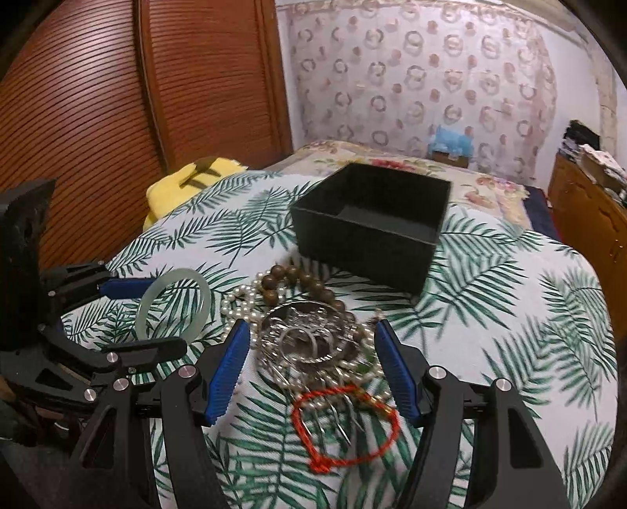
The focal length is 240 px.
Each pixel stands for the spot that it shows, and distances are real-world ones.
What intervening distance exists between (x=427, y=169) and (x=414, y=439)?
126.4cm

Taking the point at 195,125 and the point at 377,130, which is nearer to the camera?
the point at 195,125

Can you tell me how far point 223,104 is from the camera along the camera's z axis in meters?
0.873

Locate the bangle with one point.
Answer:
[174,304]

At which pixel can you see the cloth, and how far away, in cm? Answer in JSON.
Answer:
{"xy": [509, 313], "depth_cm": 15.8}

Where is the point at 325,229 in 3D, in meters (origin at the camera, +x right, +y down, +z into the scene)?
(0.010, -0.029, 0.200)

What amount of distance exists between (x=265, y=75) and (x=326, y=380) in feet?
4.683

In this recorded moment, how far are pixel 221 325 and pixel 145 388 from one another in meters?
0.128

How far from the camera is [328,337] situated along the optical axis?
15.4cm

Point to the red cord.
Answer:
(344, 427)

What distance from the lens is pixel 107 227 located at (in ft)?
2.046

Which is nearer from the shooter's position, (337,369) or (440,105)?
(337,369)

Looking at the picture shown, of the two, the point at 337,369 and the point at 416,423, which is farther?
the point at 337,369

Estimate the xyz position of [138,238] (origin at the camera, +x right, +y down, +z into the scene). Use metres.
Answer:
(-0.288, -0.043, 0.324)

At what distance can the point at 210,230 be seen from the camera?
305 mm

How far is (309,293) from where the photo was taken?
207 millimetres

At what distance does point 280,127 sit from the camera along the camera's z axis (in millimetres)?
1278

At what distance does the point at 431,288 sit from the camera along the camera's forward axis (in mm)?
193

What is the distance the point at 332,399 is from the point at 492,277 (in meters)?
0.188

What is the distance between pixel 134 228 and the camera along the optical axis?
2.399 feet

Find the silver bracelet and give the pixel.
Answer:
(310, 337)
